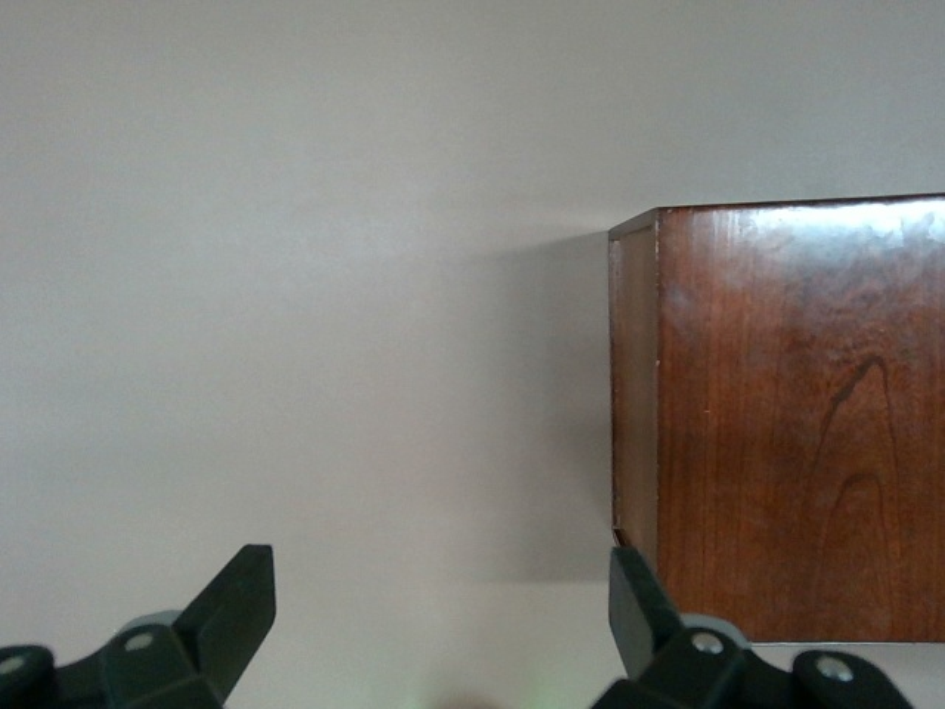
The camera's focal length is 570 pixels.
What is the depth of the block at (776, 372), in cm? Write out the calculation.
Real span ≈ 33.7 cm
Edge pixels: (776, 203), (776, 640)
Span in pixels = 640 - 203 = 437 px
Depth = focal length · real span / span in pixels = 570 · 33.7 / 437 = 44.0 cm
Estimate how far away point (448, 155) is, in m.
0.619
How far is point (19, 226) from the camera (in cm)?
66.0
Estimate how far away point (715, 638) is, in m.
0.108
